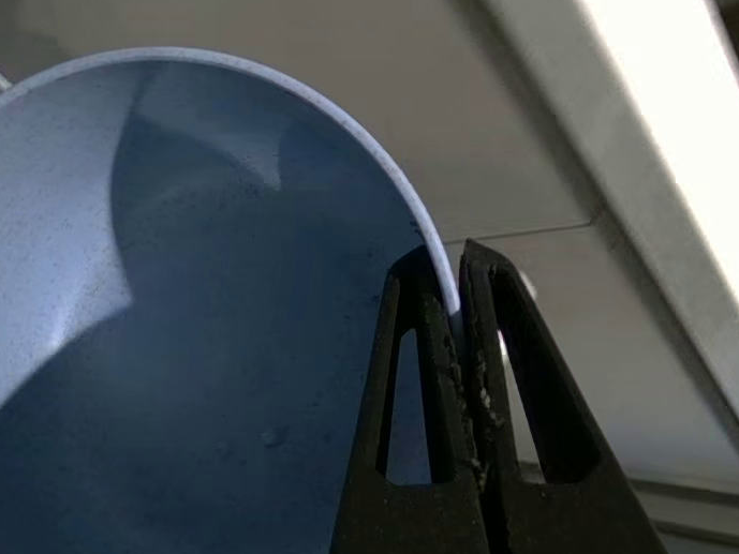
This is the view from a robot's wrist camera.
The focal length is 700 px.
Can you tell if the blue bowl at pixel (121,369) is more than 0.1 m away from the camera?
yes
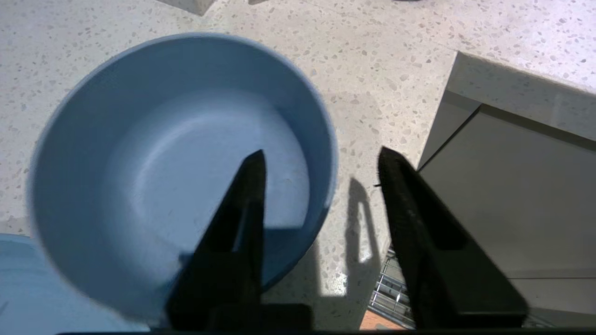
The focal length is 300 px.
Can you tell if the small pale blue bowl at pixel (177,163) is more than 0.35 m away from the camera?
no
